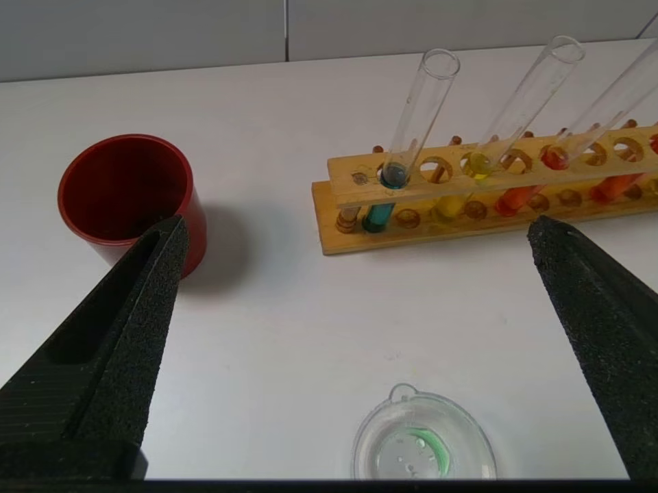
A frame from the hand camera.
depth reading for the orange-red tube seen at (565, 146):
11.8 in.
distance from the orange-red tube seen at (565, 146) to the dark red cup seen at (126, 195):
12.5 in.
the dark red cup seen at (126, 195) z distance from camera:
13.1 in.
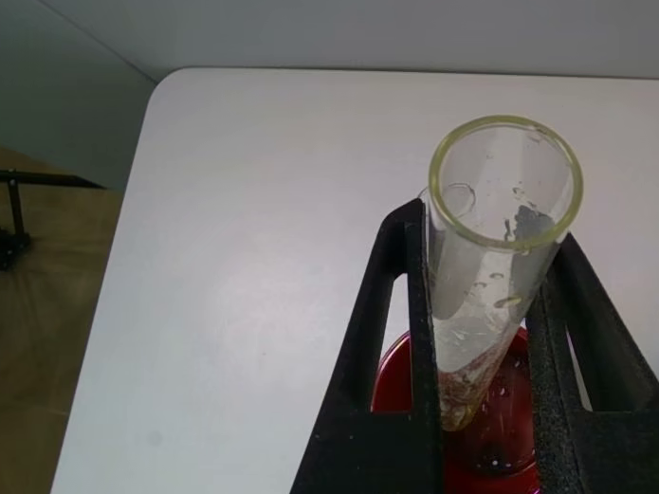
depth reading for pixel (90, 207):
58.9 in.
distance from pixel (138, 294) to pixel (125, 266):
0.9 in.
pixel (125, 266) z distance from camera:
17.0 in.
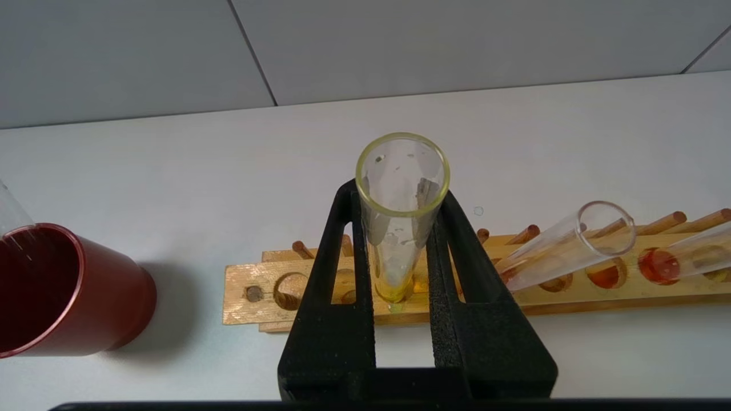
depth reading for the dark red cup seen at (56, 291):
10.9 in.
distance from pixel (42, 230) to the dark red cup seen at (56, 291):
2.4 in.
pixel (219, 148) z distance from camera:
14.6 in.
